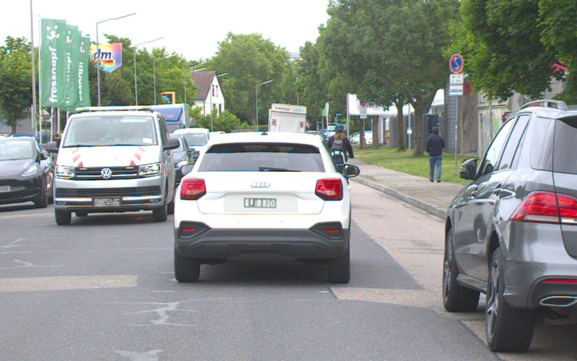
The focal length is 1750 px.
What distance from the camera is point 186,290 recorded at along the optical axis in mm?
16940

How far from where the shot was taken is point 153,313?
14638 millimetres

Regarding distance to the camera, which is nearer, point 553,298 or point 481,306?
point 553,298

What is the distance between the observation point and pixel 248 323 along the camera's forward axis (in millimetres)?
13816

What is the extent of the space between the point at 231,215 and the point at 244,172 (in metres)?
0.43

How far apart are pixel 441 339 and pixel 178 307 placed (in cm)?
290

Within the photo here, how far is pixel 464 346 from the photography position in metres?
12.7

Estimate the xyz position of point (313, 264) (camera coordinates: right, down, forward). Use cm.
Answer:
(24, 82, 1722)

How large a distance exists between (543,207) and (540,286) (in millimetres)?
611

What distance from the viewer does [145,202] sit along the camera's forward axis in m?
29.3

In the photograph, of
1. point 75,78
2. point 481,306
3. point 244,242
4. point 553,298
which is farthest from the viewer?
point 75,78

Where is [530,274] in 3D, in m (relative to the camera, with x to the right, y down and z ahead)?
(1.59, 0.62, 11.49)

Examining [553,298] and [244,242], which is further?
[244,242]

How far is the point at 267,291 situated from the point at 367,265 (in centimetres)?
348

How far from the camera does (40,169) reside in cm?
3774

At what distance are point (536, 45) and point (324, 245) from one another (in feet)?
86.0

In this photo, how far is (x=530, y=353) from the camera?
11961 mm

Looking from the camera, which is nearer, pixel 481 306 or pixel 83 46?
pixel 481 306

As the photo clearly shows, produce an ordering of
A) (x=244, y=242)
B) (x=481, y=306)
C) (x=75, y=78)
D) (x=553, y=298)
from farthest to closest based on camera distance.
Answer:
(x=75, y=78)
(x=244, y=242)
(x=481, y=306)
(x=553, y=298)

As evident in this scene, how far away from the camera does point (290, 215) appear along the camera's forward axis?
16694 mm

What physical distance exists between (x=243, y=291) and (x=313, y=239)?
32.5 inches

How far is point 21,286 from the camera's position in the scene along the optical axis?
17.7 m

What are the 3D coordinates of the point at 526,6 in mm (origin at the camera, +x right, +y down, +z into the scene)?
(5652, -4101, 41481)
